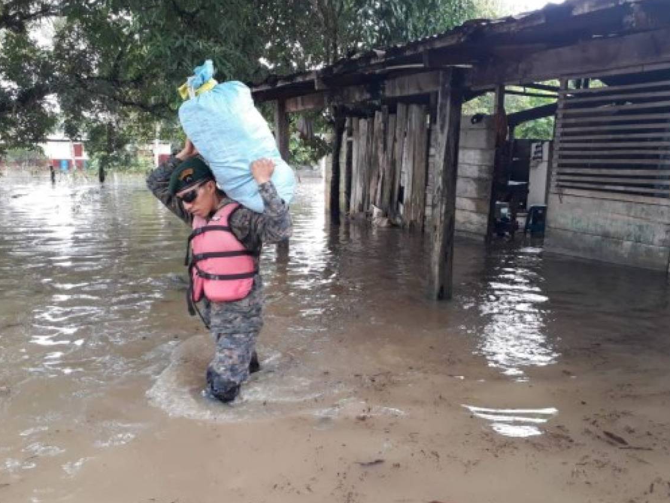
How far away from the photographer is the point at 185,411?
3.82m

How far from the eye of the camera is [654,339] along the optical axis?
17.1ft

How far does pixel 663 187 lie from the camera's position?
779cm

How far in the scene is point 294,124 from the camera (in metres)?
16.1

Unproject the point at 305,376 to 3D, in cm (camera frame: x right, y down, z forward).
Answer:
(-23, 97, 442)

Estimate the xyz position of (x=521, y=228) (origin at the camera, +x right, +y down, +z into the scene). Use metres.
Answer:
(4.04, -0.50, 12.43)

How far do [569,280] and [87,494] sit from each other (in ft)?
21.2

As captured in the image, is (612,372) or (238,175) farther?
(612,372)

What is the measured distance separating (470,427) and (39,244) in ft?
32.2

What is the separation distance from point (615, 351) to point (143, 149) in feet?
120

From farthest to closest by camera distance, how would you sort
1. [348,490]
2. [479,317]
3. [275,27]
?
[275,27]
[479,317]
[348,490]

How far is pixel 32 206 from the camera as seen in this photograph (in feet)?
60.9

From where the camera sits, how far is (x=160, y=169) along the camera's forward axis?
3.97 meters

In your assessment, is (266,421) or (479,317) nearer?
(266,421)

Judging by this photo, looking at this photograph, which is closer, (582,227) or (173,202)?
(173,202)

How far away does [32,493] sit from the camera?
2924 millimetres

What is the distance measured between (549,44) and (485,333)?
2.72 meters

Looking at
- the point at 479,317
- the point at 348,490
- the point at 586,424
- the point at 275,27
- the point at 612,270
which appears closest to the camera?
the point at 348,490

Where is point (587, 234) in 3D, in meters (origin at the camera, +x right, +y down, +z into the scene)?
(3.85, -0.26, 8.75)

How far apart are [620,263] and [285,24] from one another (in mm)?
7609

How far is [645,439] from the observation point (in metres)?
3.38

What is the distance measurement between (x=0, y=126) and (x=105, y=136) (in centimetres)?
481

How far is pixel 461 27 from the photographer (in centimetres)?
499
